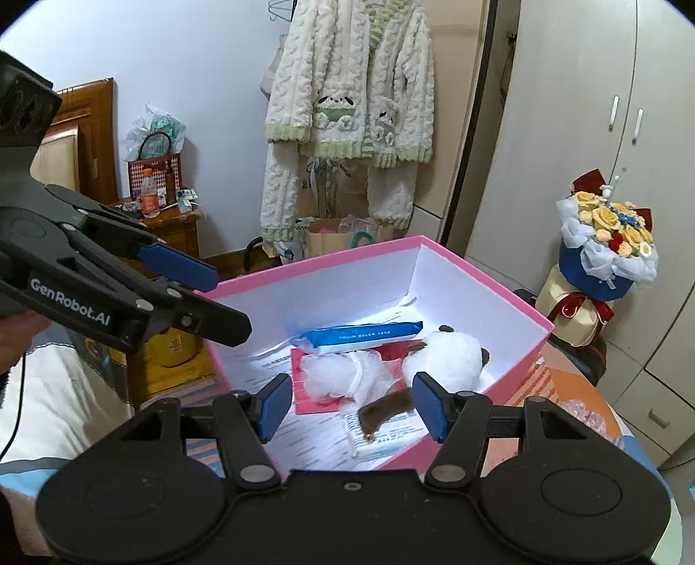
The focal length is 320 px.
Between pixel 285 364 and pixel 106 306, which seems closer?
pixel 106 306

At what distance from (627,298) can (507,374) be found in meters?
0.775

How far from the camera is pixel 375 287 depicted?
15.94 inches

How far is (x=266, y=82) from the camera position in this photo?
1.136 meters

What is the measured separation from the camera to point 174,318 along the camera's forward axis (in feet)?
0.405

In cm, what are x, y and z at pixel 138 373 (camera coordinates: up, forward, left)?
(-25.8, 103.0, 81.8)

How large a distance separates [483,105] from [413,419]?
1.104 m

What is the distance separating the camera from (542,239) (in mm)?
803

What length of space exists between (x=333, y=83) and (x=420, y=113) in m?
0.311

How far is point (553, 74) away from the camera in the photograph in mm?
570

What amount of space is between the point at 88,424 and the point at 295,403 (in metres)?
0.572

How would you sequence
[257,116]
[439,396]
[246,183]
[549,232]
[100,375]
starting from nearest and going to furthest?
[439,396] → [100,375] → [549,232] → [257,116] → [246,183]

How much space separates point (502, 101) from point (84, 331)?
1330 millimetres

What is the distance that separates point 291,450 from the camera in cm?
26.7

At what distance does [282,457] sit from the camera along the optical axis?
259mm

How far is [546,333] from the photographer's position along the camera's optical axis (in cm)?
26.8

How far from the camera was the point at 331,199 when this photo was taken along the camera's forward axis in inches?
59.12

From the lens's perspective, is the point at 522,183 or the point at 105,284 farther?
the point at 522,183

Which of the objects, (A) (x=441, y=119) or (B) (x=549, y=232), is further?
(A) (x=441, y=119)

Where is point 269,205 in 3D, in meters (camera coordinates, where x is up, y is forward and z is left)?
(0.321, 0.979, 0.263)

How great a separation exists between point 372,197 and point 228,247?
0.825 metres

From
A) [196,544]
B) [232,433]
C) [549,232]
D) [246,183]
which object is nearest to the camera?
[196,544]

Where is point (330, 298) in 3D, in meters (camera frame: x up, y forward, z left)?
(0.008, 0.368, 0.023)
